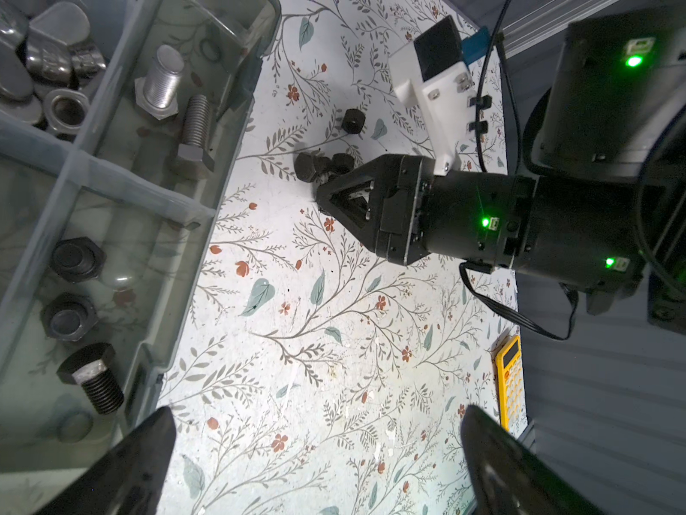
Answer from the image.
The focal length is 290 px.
Swiping the screw at (84,369) away from the gripper: left or right, from the camera's view?
Answer:
left
To push the black nut at (78,258) away from the gripper, which side of it should your hand go on, right or left, as seen from the camera?
Answer:
right
Measured horizontally, which side edge of the photo is a longer distance from the screw at (84,369): right or left?
Answer:
right
